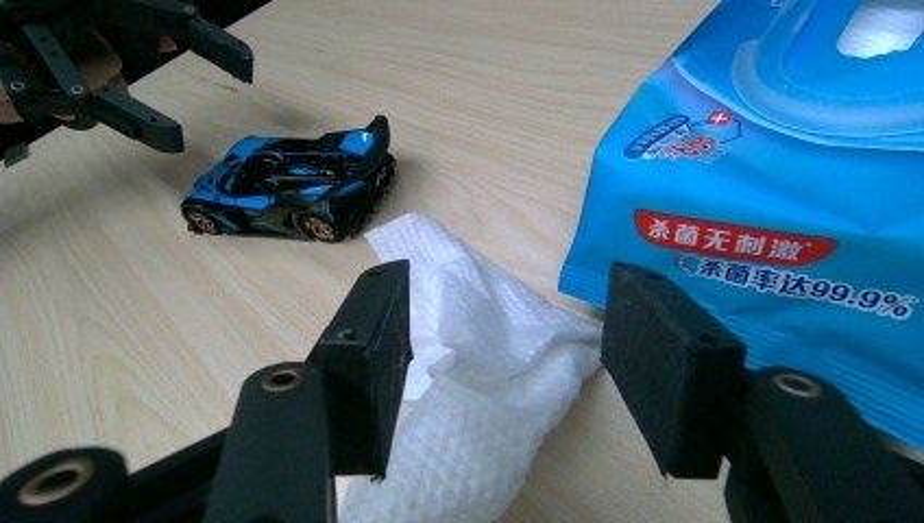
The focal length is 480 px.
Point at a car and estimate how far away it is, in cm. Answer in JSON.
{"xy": [288, 186], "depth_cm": 25.2}
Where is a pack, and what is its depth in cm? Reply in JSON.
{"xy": [785, 164], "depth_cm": 13.0}
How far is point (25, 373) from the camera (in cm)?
24.9
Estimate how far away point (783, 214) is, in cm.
11.9
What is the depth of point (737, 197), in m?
0.126
